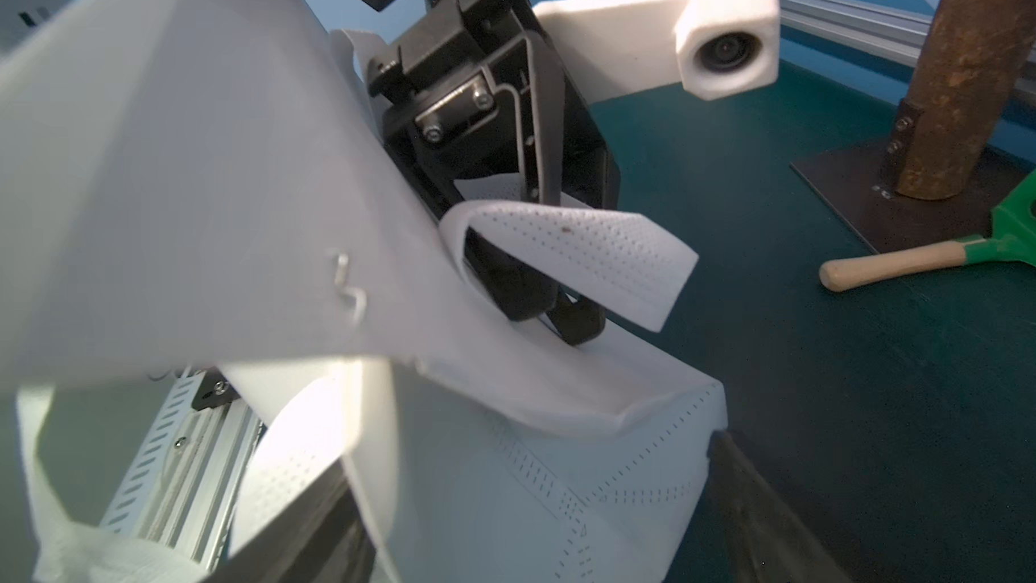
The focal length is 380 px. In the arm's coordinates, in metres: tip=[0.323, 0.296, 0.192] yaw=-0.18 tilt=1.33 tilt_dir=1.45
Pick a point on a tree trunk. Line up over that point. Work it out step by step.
Tree trunk: pixel (970, 67)
Spot straight below the gripper: below the picture
Offset right in the picture ≈ 0.278 m
Offset up in the picture ≈ 0.228 m
Picture right, in the arm's axes = (cos(yaw), sin(yaw)) = (cos(-0.18), sin(-0.18)) = (0.984, -0.179)
Picture up, in the arm's axes = (-sin(yaw), cos(yaw)) = (0.179, 0.984)
Move = offset right · picture right + offset up · picture up = 0.278 · (0.984, -0.179) + 0.228 · (0.179, 0.984) = (0.314, 0.175) m
New position = tip + move = (0.323, 0.296) + (0.314, 0.175) = (0.637, 0.471) m
Length of the move = √(0.314² + 0.175²) = 0.359 m
Lined up before moving (within 0.02 m)? 0.359 ≥ 0.02, so no
